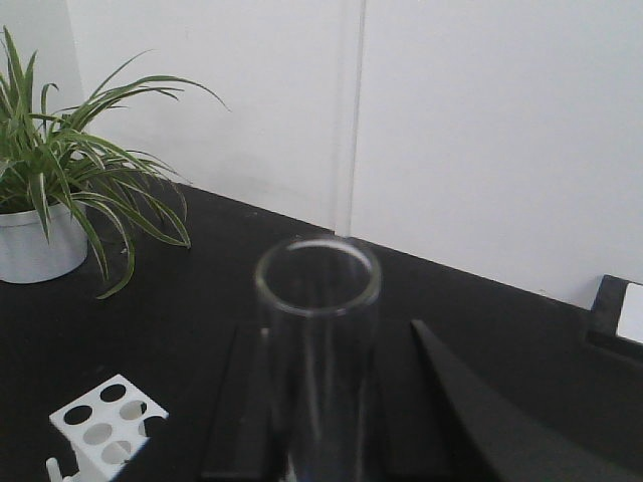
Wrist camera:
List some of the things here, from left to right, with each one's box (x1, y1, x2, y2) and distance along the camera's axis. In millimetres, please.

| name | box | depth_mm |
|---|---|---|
| white plant pot | [0, 204, 87, 283] | 750 |
| green spider plant | [0, 27, 225, 299] | 705 |
| white box with holes | [46, 375, 168, 482] | 435 |

